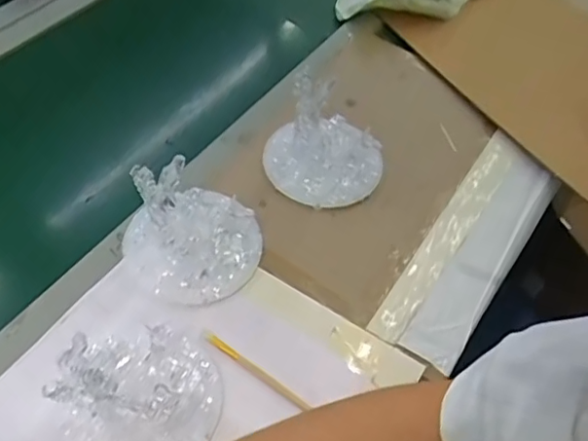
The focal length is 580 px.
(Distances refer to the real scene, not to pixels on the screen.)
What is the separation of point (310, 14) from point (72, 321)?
2.424ft

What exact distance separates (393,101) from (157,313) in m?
0.399

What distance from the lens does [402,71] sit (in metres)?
0.744

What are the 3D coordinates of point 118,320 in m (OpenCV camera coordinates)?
(-0.159, 0.091, 0.529)

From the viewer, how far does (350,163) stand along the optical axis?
25.07 inches

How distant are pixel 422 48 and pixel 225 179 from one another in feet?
1.138

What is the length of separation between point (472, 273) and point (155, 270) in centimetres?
31.2

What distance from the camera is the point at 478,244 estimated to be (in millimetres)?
608

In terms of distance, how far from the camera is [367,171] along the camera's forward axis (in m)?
0.642

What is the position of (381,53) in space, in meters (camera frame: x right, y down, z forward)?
(0.114, -0.219, 0.764)

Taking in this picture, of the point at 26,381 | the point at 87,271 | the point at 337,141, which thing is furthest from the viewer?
the point at 337,141

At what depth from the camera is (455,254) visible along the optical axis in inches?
23.57

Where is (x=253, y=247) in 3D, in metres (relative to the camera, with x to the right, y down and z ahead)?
(-0.040, 0.027, 0.573)

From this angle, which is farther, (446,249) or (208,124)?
(208,124)

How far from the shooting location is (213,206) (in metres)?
0.588

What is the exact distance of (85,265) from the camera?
1.842ft

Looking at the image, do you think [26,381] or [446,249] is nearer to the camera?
[26,381]

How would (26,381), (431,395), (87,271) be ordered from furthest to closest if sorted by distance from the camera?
(87,271), (26,381), (431,395)

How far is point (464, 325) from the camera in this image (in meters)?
0.536

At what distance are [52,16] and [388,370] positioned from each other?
2.190 feet

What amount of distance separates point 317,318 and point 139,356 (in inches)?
6.35

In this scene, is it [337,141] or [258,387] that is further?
[337,141]

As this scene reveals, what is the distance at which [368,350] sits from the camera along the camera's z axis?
1.703 ft
